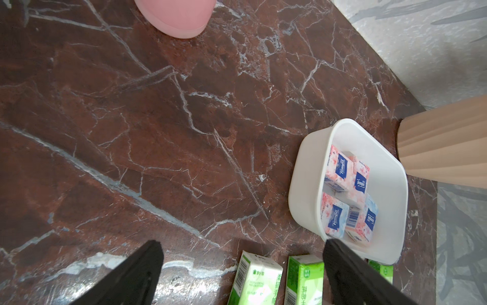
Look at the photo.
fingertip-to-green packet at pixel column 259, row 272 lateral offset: Right by 2.0 cm
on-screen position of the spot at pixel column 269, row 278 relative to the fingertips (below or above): Below
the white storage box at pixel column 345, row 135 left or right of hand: Right
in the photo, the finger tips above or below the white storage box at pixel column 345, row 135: Below
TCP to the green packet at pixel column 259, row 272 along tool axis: 5.5 cm
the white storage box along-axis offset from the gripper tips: 19.4 cm
